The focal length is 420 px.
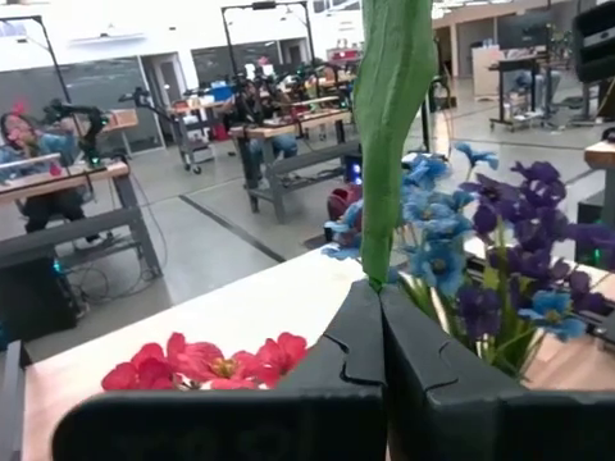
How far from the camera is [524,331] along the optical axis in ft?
0.852

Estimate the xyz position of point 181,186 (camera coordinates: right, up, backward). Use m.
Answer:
(-1.566, 0.554, -5.342)

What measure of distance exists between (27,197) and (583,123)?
5.809m

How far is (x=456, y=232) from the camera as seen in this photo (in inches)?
9.82

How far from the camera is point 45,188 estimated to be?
2557 millimetres

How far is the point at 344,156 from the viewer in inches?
145.42

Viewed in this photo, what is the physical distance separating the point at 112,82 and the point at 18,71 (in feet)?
2.972

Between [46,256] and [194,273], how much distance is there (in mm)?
898

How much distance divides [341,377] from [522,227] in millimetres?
245

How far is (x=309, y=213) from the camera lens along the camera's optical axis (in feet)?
12.470

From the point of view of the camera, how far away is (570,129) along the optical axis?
4912 millimetres

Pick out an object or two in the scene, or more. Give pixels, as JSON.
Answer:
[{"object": "artificial flower", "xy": [390, 128]}]

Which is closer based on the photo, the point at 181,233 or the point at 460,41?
the point at 181,233

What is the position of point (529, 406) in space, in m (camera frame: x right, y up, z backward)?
(0.020, -0.016, -0.035)

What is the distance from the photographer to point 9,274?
246.2cm

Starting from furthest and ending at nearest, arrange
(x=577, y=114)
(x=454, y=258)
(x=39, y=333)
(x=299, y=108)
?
(x=577, y=114) > (x=299, y=108) > (x=39, y=333) > (x=454, y=258)

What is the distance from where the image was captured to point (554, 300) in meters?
0.219

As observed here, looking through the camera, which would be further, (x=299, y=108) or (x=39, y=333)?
(x=299, y=108)
